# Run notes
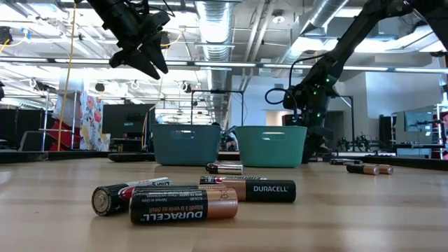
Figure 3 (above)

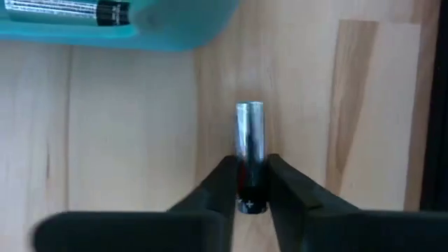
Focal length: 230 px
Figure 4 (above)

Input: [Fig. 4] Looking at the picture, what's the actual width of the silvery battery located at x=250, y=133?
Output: around 0.5 in
